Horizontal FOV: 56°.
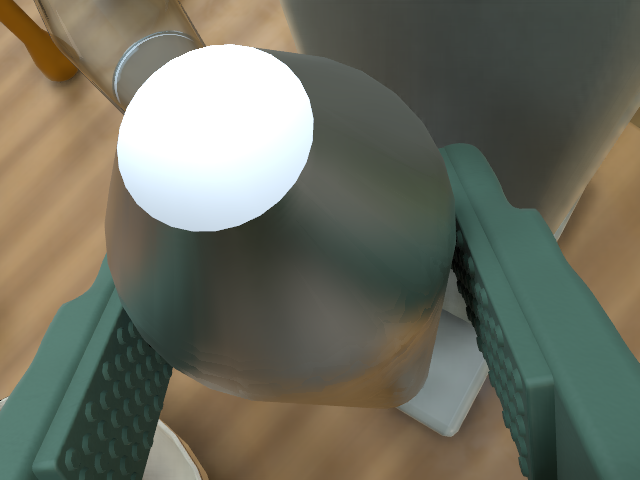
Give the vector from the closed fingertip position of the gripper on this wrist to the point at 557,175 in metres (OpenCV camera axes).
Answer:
(0.067, -0.008, 0.014)

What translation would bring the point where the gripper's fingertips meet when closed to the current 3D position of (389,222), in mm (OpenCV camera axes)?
(13, 6, -66)

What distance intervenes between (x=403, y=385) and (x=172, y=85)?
132 mm

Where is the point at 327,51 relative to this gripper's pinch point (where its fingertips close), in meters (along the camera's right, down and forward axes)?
(0.006, -0.043, 0.018)

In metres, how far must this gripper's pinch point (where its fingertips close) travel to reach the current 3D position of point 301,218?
0.077

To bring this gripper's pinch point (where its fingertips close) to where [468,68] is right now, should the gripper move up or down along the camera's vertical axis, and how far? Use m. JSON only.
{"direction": "up", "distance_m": 0.030}

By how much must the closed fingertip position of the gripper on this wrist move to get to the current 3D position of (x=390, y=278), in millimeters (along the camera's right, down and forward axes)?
(13, 14, -64)

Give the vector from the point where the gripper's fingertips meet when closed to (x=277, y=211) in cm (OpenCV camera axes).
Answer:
(-0.1, 0.6, -7.9)

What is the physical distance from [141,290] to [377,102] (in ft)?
0.140

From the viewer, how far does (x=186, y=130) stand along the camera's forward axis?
2.80 inches

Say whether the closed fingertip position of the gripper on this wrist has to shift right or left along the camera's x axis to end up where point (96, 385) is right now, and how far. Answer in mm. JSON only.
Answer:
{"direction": "left", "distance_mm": 31}

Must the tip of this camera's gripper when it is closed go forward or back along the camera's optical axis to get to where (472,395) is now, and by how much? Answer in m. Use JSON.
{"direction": "forward", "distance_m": 0.266}

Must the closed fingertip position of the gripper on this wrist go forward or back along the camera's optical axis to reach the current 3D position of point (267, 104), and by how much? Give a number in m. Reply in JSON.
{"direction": "back", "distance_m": 0.076}

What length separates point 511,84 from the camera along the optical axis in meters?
0.131

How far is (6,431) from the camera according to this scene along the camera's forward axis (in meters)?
0.084

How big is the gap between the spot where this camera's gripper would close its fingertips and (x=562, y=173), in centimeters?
6.9

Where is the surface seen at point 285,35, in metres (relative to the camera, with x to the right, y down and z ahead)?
(-0.031, -0.185, 0.544)

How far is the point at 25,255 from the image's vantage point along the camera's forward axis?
52.4 cm

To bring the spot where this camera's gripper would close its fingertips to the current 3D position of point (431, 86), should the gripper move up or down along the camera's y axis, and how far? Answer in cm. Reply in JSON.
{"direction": "up", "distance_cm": 3.0}

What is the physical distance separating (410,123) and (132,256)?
1.78 inches
